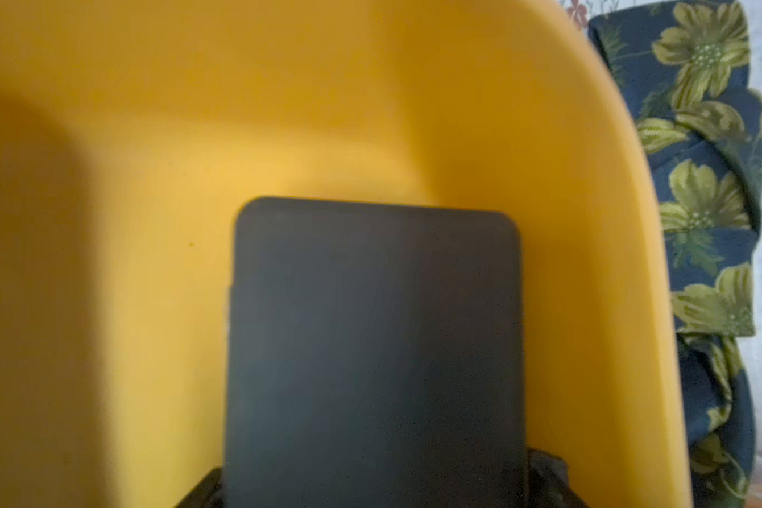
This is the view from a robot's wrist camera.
Would getting the folded floral cloth seen at <701, 178> to the black pencil case seen at <375, 325> involve moving it closer to the camera or farther from the camera?
Answer:
closer
To line the gripper up with the yellow tub seen at <75, 178> along the image's horizontal axis, should it move left or right?
Answer:
left
which way should the gripper go, right or left, to line up with the folded floral cloth seen at <701, 178>?
Answer:
right
Which direction in the image, down or up, should the yellow tub seen at <75, 178> be moved toward the black pencil case seen at <375, 325>?
Answer:
down
The black pencil case seen at <375, 325> is where the folded floral cloth seen at <701, 178> has to end up. Which way does it move, left or right?
Answer:
left
The black pencil case seen at <375, 325> remains still. In the picture, must the folded floral cloth seen at <701, 178> travel down or up to get to it?
Answer:
down
When the yellow tub seen at <75, 178> is moved over to the folded floral cloth seen at <701, 178>, does it end up farther from the camera or closer to it?
Answer:
farther
